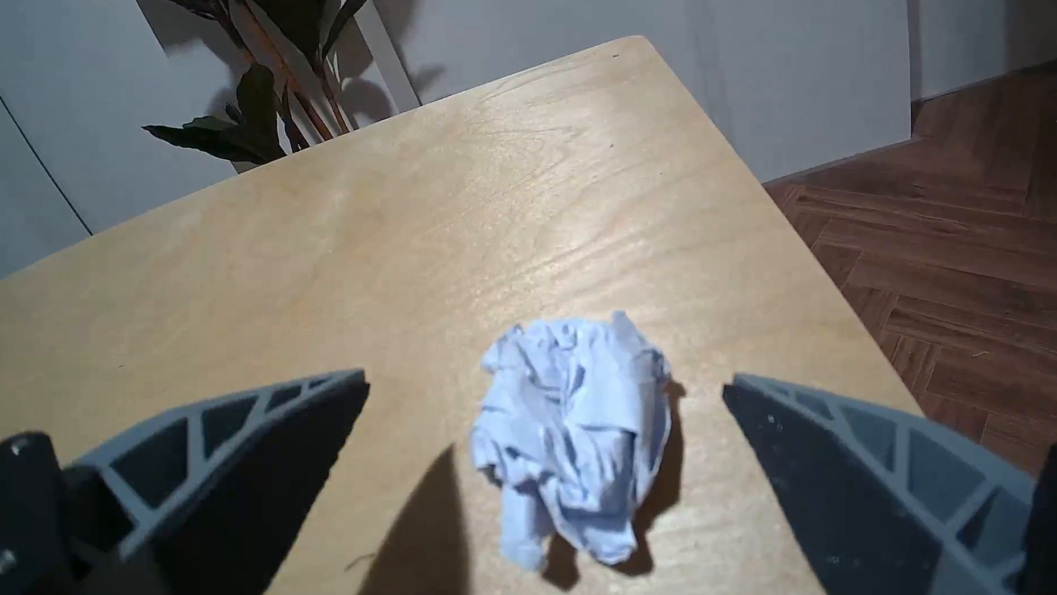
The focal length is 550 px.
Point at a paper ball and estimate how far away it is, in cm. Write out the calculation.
Location: (572, 431)
Opposite edges: (471, 449), (668, 435)
Span in the image = sqrt((668 - 471)^2 + (449 - 435)^2) = 197 px
Real span: about 3.8 cm
Distance from the camera = focal length * real span / span in the image = 550 * 3.8 / 197 = 10.6 cm
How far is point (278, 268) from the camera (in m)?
0.261
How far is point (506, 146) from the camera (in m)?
0.288
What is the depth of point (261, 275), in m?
0.261
